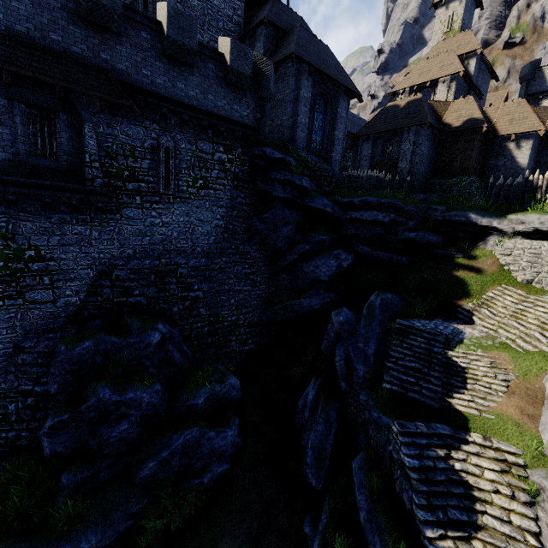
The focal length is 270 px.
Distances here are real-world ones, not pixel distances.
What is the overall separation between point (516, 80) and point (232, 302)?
86.6 metres

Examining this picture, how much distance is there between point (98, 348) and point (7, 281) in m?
4.23

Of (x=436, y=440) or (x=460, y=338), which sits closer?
(x=436, y=440)

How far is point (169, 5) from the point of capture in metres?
11.2

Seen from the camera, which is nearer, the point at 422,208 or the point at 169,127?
the point at 169,127

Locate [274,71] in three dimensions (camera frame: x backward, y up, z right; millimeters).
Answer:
(-16984, 12553, 27)

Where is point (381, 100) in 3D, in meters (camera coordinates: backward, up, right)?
(-74.56, 47.18, 29.24)

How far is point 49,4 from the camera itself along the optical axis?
945cm

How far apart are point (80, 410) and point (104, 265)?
19.5 ft

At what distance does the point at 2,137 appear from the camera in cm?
992

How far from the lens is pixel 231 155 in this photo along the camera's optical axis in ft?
50.4

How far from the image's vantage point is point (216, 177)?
15.0 metres

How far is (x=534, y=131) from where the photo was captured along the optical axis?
21.3 metres

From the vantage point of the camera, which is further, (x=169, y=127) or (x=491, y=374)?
(x=169, y=127)

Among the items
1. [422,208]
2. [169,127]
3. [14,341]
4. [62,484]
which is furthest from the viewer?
[422,208]

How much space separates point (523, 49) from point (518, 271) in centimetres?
8421

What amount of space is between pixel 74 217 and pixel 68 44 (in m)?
6.20

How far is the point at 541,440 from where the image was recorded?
29.8 ft

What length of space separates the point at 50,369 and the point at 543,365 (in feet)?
62.5

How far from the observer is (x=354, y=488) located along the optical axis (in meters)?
11.0

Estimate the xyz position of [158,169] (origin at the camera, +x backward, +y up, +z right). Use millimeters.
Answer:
(-13031, 4989, -5477)

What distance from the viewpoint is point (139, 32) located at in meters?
11.2

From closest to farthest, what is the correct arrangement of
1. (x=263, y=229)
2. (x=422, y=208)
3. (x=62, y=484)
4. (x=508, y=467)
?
(x=508, y=467)
(x=62, y=484)
(x=263, y=229)
(x=422, y=208)
